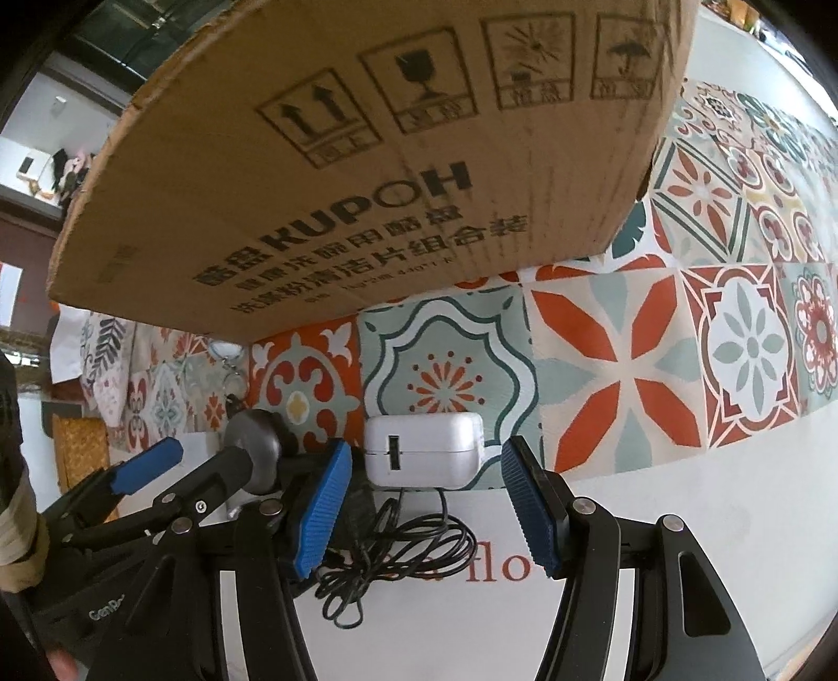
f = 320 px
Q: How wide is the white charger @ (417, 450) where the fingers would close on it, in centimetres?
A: Approx. 2.8 cm
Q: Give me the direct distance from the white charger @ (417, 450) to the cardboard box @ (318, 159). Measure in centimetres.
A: Approx. 9.9 cm
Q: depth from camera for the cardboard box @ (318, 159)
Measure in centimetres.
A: Approx. 5.9 cm
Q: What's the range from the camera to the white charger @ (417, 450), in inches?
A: Approx. 4.6 in
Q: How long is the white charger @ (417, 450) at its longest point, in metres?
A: Approx. 0.046 m
